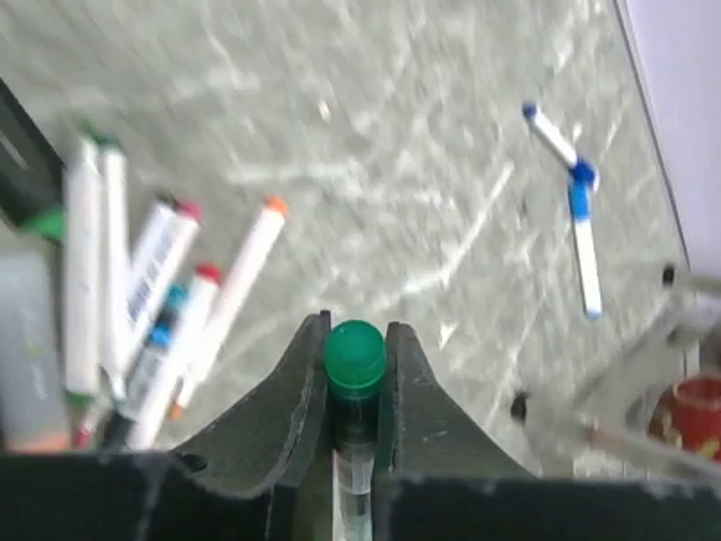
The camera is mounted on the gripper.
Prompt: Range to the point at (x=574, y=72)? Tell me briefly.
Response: Close to 51.9cm.

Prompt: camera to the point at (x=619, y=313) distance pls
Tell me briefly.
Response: 63.8cm from the camera.

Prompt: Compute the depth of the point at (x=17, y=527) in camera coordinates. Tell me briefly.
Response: That's 3.3cm.

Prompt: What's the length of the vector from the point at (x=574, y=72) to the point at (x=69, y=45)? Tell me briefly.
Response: 37.3cm

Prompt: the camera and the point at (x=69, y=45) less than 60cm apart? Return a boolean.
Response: true

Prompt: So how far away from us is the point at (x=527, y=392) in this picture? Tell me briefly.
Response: Depth: 54.9cm.

